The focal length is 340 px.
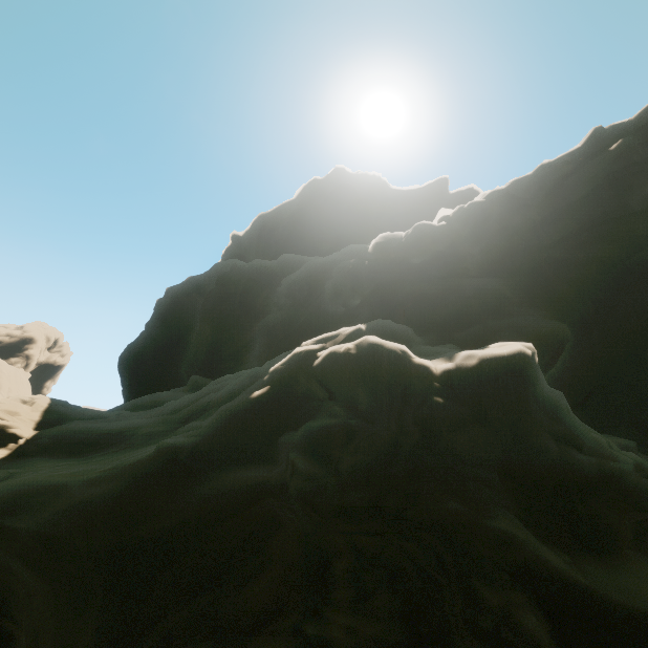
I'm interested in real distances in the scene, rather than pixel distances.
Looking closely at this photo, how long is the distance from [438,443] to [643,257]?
1470cm

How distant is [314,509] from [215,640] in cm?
400

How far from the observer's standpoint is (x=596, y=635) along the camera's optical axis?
6550mm

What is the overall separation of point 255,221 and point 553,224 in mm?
44274

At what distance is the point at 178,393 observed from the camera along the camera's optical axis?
22.1 m

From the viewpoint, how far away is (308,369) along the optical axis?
36.2 feet

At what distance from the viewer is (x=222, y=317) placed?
27539 mm

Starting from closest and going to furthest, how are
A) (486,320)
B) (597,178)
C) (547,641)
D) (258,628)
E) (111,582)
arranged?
1. (547,641)
2. (111,582)
3. (258,628)
4. (486,320)
5. (597,178)

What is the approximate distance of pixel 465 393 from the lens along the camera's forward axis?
8007 millimetres

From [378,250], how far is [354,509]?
1645 cm

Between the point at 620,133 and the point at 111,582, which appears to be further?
the point at 620,133

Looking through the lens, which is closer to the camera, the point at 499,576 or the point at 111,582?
the point at 499,576

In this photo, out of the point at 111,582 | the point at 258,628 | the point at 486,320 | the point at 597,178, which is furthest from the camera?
the point at 597,178

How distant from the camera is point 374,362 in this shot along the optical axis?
937 centimetres

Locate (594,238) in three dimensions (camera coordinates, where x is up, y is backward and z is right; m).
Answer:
(3.96, -15.64, 12.50)

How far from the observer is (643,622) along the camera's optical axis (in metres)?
6.11

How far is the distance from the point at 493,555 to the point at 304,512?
3.97m

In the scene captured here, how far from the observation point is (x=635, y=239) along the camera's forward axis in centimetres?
1474

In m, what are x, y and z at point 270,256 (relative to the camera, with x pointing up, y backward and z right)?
(9.93, -49.19, -7.95)

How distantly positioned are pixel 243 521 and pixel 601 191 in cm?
1983

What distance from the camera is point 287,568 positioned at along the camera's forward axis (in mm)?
8219

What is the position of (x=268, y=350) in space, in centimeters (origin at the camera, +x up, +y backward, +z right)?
(-189, -2373, -391)

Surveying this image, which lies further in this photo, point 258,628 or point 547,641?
point 258,628
